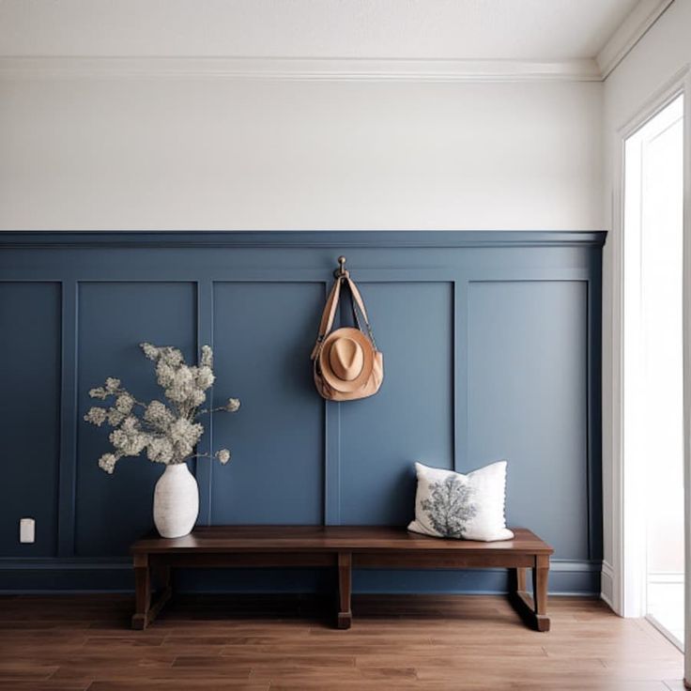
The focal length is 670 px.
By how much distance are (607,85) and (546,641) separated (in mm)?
2663

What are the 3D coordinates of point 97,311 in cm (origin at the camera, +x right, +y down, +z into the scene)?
(-127, -18, 344)

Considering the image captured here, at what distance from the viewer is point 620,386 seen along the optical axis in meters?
3.21

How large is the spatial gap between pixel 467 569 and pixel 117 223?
97.4 inches

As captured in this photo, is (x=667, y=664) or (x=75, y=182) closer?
(x=667, y=664)

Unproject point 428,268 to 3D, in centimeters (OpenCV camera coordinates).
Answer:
(42, -39, 342)

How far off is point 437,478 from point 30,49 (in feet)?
9.48

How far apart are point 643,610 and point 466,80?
273 centimetres

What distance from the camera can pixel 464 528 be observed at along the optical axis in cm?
308

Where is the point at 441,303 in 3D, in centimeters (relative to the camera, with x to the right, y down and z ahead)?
(49, -21, 344)

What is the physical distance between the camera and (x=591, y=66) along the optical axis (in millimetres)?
3412

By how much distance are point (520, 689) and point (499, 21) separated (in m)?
2.78

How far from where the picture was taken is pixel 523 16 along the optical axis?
2.99m

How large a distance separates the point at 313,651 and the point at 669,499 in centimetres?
195

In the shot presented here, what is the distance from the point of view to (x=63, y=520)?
134 inches

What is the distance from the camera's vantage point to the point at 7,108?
3.45m

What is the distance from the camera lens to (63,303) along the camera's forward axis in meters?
3.42

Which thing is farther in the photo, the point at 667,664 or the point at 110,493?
the point at 110,493

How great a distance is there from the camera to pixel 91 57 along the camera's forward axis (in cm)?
339

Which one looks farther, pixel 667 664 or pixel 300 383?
pixel 300 383

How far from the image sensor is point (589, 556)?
11.2ft
